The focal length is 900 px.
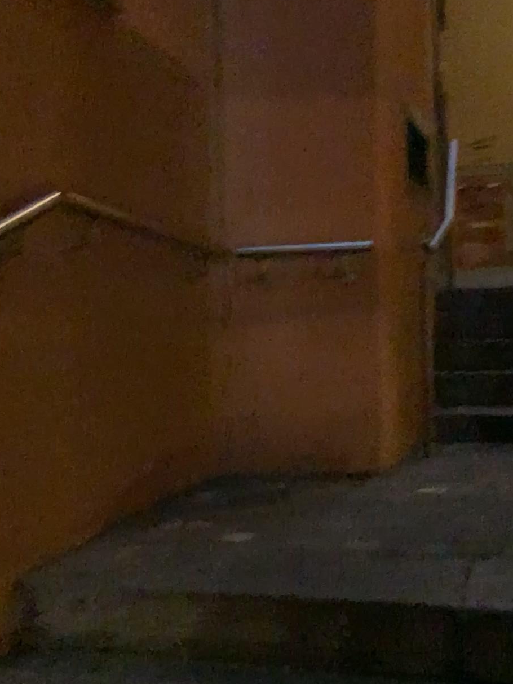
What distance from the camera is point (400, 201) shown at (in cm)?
329

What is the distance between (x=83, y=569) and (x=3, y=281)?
0.69 m

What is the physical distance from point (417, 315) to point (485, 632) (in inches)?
71.3

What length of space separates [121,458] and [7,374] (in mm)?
608

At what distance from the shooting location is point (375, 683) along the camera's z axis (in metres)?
1.80

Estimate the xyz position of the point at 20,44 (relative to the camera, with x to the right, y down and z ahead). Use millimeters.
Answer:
(-558, -702, 2163)

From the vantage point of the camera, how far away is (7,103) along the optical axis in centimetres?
211

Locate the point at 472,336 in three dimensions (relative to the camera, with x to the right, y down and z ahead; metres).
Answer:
(1.13, -0.03, 4.69)

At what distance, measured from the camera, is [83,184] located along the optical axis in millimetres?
2435

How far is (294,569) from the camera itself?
2055 mm

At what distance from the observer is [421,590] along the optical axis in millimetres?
1885

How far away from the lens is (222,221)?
131 inches

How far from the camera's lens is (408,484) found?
115 inches

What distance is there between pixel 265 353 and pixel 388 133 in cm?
92

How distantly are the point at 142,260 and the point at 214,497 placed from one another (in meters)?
0.77

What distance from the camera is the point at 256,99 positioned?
334cm

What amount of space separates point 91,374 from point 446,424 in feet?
6.60

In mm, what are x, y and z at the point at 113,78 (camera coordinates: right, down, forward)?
(-408, -751, 2598)
